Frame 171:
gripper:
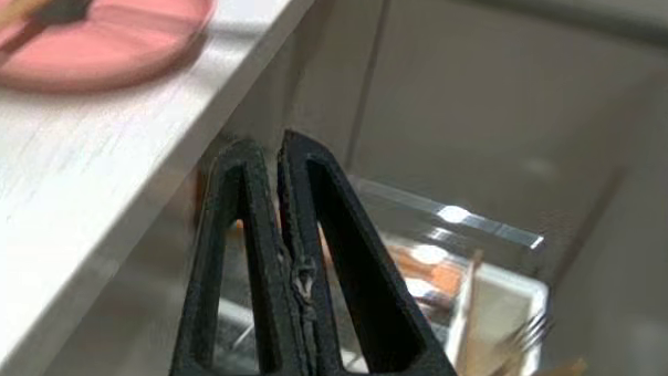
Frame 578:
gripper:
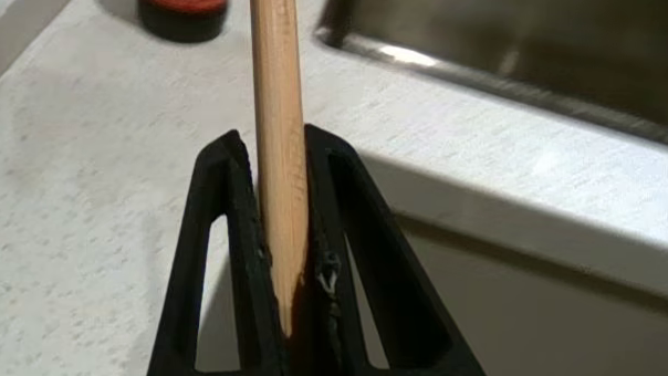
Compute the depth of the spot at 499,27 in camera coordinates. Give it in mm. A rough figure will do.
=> 940 mm.
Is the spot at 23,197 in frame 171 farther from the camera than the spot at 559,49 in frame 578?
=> Nope.
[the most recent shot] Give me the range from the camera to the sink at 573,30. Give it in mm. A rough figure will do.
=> 931 mm.
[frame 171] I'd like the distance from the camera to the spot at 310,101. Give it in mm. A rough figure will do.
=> 907 mm.
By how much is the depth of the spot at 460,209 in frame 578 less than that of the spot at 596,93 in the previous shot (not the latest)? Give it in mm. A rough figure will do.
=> 353 mm.
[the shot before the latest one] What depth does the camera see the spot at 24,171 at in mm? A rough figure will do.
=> 351 mm.
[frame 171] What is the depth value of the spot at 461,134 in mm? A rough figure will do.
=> 887 mm.
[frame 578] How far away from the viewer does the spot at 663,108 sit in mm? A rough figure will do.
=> 941 mm.
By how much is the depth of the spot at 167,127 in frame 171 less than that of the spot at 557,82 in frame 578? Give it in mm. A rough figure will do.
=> 551 mm.
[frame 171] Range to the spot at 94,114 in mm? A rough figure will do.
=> 395 mm.
